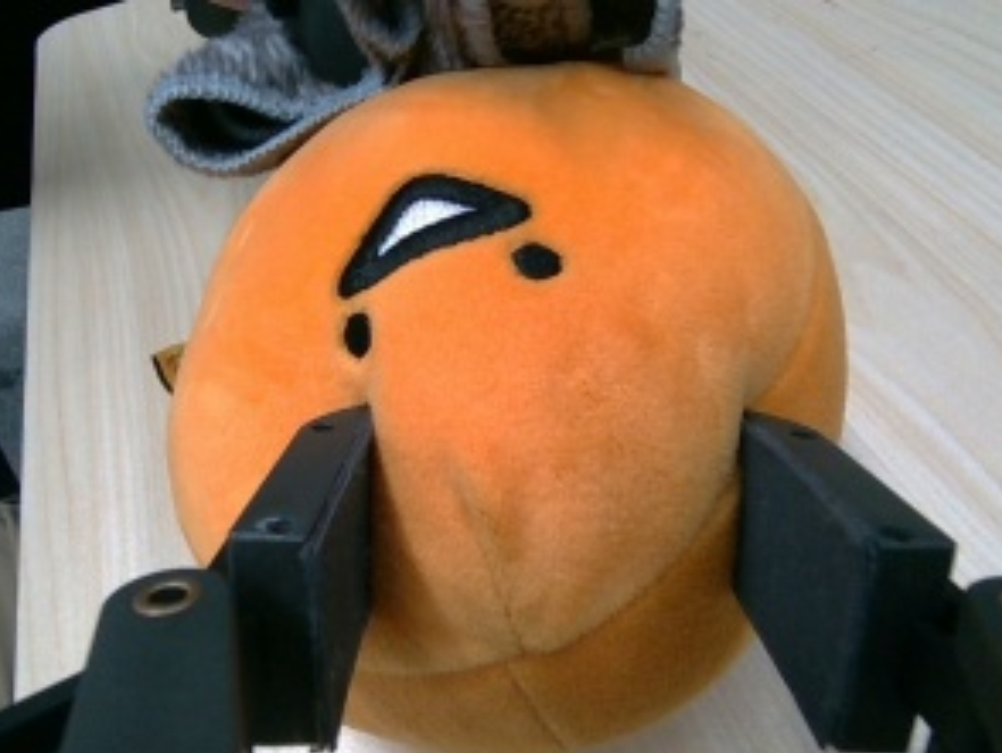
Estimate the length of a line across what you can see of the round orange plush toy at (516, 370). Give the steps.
Physical span ≈ 10.8 cm
Opposite edges: (359, 727), (647, 75)
Span in pixels = √((647 − 359)² + (727 − 75)²) = 713 px
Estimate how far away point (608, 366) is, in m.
0.09
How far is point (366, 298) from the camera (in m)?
0.10
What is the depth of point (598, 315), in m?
0.09
